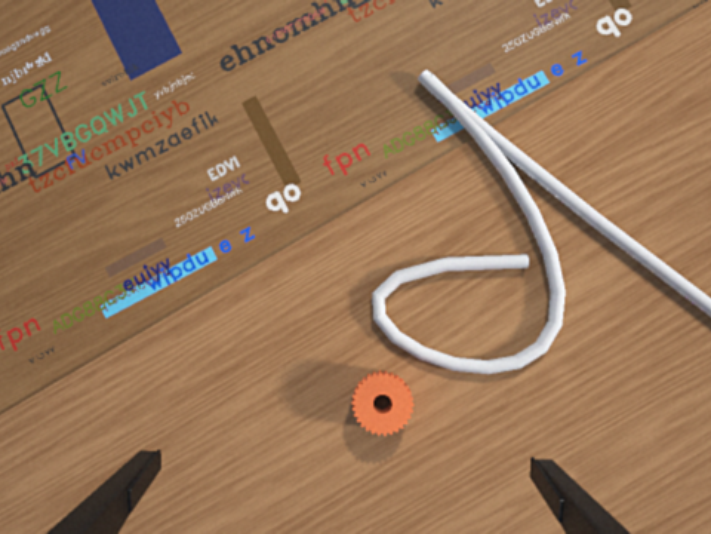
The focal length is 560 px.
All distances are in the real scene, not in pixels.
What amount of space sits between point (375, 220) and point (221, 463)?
117mm

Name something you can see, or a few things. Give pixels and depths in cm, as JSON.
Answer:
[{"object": "gear", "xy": [382, 416], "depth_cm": 21.0}]

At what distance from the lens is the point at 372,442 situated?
0.222m

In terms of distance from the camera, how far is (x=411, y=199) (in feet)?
0.764

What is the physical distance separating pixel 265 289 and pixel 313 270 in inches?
0.84

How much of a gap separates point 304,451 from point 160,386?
6.5 cm

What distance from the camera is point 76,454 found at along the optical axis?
225mm

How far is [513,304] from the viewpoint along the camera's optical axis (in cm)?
22.7

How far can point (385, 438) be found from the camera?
22.2cm

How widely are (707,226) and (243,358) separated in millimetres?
194

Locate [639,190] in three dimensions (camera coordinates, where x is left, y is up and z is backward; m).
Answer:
(-0.115, 0.031, -0.230)

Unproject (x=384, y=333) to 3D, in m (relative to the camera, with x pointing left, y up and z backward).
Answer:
(-0.012, -0.027, -0.227)

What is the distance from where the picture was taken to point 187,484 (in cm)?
22.3

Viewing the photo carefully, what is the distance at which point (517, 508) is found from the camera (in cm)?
21.8

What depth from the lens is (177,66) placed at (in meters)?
0.245
